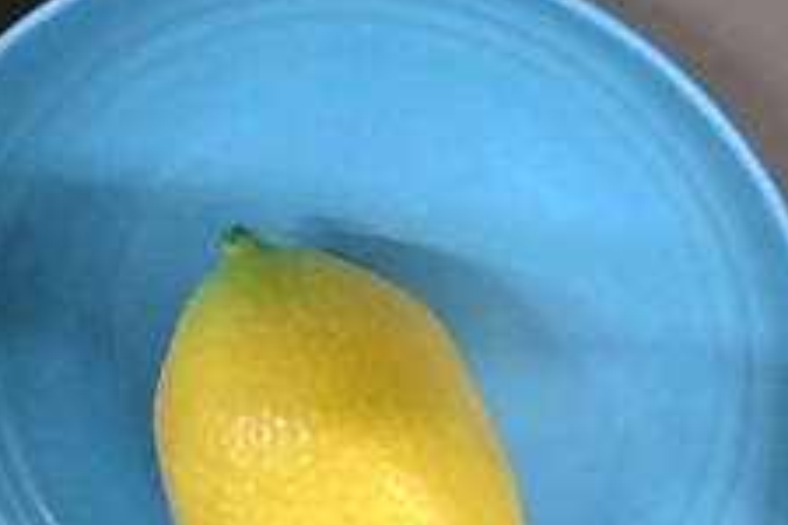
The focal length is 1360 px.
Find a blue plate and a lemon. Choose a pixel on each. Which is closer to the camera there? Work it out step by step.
Blue plate: at (394, 99), depth ≈ 26.7 cm
Lemon: at (337, 481), depth ≈ 22.9 cm
Depths: 22.9 < 26.7
Answer: lemon
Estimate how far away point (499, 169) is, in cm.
27.0
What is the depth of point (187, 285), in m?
0.283
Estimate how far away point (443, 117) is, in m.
0.267
